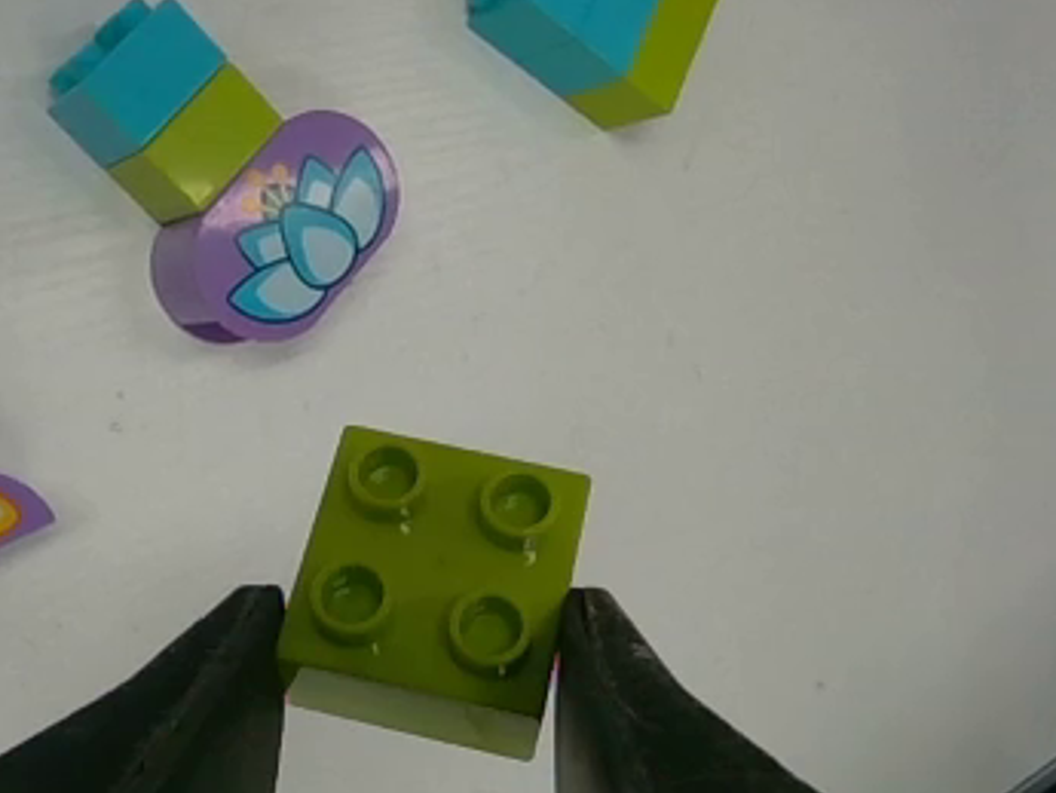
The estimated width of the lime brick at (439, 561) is 1.2 inches.
